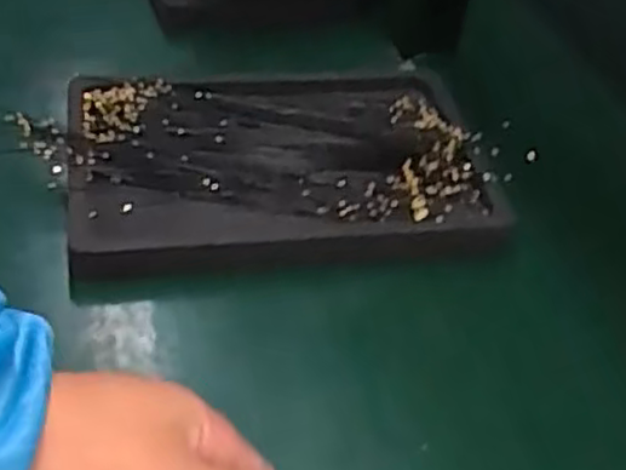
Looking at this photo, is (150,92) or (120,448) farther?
(150,92)

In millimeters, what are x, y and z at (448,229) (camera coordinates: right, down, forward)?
(74, -3, 470)

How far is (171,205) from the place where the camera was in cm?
46.5

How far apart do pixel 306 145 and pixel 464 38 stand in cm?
17.5

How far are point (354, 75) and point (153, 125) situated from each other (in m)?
0.146

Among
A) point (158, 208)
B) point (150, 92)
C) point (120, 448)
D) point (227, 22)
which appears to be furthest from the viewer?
point (227, 22)

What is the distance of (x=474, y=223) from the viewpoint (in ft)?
1.553

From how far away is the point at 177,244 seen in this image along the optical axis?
0.438m

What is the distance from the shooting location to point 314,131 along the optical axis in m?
0.520

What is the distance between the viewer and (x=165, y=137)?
50.4 centimetres

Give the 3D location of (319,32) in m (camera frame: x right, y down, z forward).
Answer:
(0.005, -0.151, 0.623)

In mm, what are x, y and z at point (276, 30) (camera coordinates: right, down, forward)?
(-27, -151, 619)

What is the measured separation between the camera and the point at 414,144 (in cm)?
51.4

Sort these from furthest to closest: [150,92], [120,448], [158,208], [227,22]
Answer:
[227,22]
[150,92]
[158,208]
[120,448]

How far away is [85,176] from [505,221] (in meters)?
0.236

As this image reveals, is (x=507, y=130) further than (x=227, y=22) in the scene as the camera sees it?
No

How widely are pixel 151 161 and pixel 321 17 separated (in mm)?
203

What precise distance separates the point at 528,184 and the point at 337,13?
0.685 feet

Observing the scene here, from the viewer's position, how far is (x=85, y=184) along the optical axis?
46.4cm

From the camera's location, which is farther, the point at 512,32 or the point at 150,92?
the point at 512,32

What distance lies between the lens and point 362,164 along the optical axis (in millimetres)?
499

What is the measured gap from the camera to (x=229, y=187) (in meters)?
0.477

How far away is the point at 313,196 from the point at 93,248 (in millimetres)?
125
